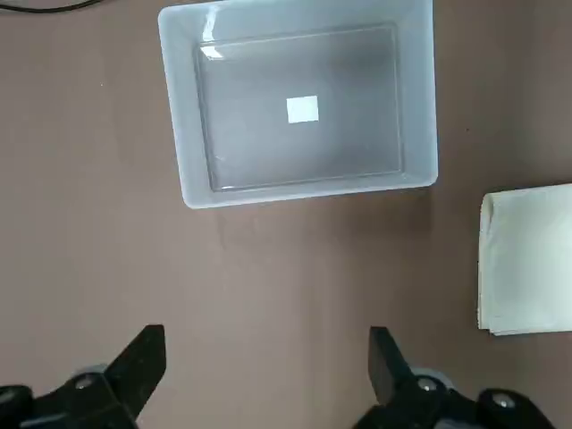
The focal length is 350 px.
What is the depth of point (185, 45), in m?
0.477
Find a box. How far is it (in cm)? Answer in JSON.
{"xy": [304, 192], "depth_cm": 44.9}
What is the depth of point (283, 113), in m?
0.524
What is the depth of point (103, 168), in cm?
54.0
